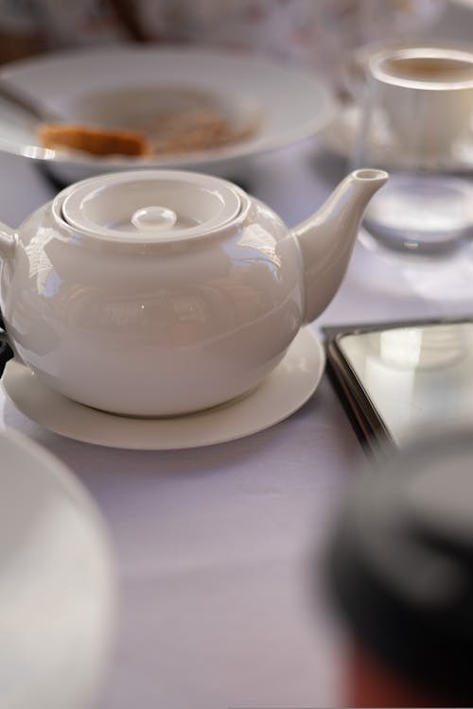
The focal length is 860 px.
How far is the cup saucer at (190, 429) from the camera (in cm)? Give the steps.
Edges: (8, 397), (324, 360)
True size ≈ 14.8 cm
Size in the image = √((324 − 8)² + (397 − 360)²) = 318 px
Depth = focal length × true size ÷ size in the image = 860 × 14.8 ÷ 318 = 40.0 cm
